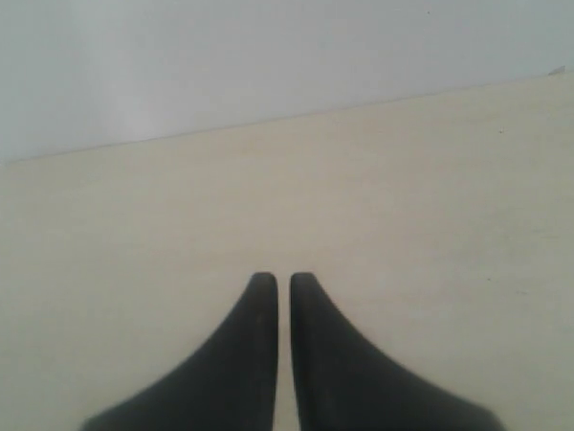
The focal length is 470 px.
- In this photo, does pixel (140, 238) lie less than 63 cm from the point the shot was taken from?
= yes
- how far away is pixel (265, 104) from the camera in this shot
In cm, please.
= 60.1
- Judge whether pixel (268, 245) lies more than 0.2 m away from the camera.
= yes
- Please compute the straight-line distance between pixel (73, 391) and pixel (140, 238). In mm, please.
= 162
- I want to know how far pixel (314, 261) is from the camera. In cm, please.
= 39.2
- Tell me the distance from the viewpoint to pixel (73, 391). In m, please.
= 0.324
